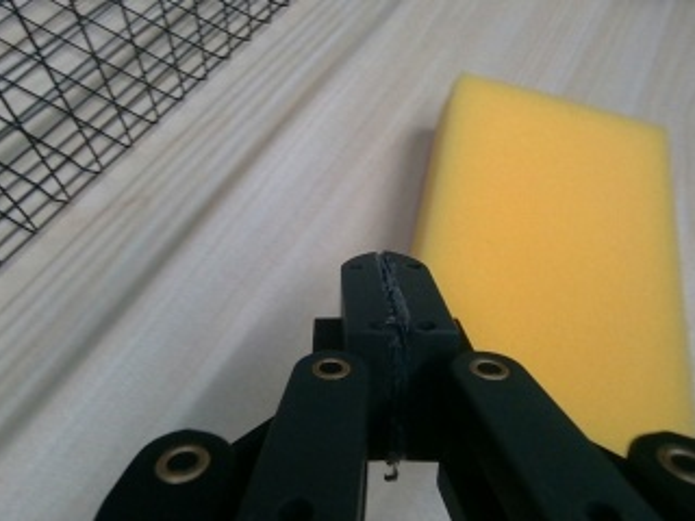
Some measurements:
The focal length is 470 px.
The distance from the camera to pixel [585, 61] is 0.208 m.
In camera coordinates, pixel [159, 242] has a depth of 0.144 m.
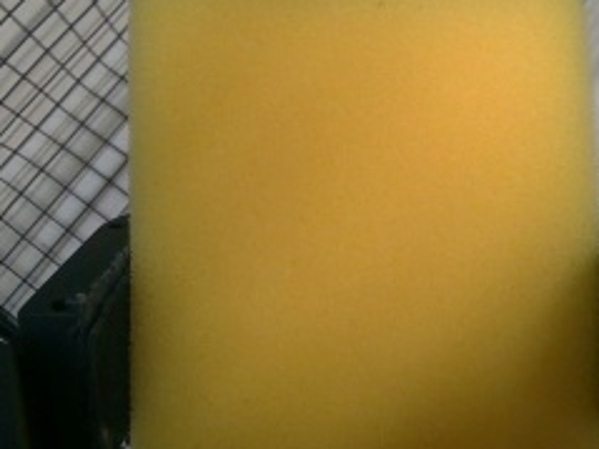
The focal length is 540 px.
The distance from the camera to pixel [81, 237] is 0.224 m.
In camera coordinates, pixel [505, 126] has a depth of 0.075 m.
